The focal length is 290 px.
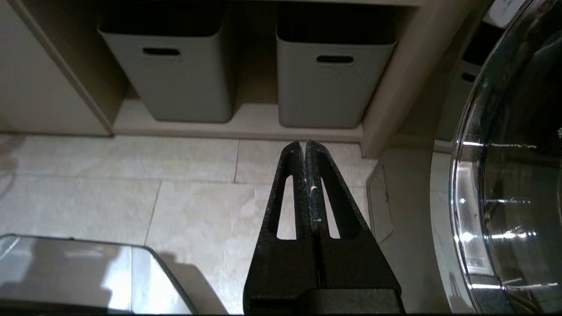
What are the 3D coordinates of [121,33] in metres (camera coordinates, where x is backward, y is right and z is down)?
(-0.654, -0.364, -0.285)

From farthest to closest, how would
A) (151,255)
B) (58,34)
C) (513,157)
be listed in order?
(58,34), (151,255), (513,157)

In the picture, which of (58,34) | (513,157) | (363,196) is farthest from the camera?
(363,196)

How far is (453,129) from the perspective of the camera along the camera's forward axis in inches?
14.57

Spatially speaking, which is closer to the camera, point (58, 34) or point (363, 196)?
point (58, 34)

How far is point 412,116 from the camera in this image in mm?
511

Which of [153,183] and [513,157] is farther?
[153,183]

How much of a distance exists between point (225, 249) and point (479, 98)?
0.59 m

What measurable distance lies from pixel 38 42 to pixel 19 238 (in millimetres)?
378

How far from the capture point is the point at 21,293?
0.41 meters

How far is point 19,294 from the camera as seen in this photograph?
1.360ft

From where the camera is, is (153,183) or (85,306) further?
(153,183)

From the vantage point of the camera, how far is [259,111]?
0.86 meters

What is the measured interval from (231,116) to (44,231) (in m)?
0.55

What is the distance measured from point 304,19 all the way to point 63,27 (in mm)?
543

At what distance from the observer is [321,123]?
80.4 centimetres

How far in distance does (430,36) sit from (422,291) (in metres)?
0.41

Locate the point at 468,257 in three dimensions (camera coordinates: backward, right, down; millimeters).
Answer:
(-342, 224, 119)

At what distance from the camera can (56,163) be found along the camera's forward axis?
0.80 meters

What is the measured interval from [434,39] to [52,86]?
31.87 inches

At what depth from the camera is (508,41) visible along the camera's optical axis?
0.950 feet

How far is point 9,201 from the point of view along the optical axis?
737 millimetres

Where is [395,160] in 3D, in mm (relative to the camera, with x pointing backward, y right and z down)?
(-574, 226, 4)
